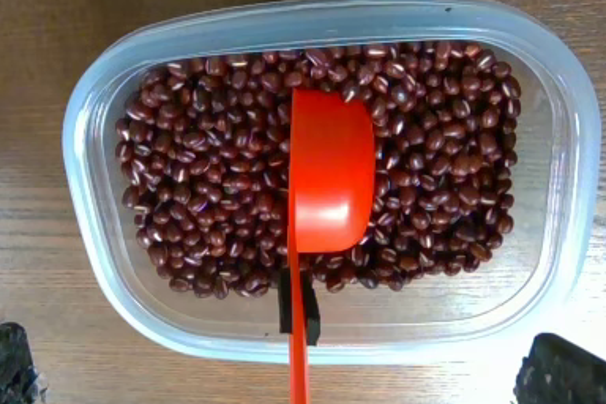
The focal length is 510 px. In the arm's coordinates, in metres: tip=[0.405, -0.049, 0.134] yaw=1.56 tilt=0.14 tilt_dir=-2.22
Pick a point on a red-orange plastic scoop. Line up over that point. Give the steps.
Red-orange plastic scoop: at (330, 190)
Spot straight below the gripper: (309, 196)
Offset right in the image ≈ 0.006 m
Offset up in the image ≈ 0.001 m
Image right, in the arm's axes = (cos(yaw), sin(yaw)) = (cos(1.56), sin(1.56)) = (0.011, 1.000)
Image up, in the arm's axes = (-sin(yaw), cos(yaw)) = (-1.000, 0.011)
Move = offset right × image right + offset up × image up = 0.006 × (0.011, 1.000) + 0.001 × (-1.000, 0.011) = (-0.001, 0.006) m
New position = tip + move = (0.405, -0.049) + (-0.001, 0.006) = (0.404, -0.043) m
Length of the move = √((-0.001)² + 0.006²) = 0.006 m
Already lined up (within 0.02 m)? 0.006 < 0.02, so yes
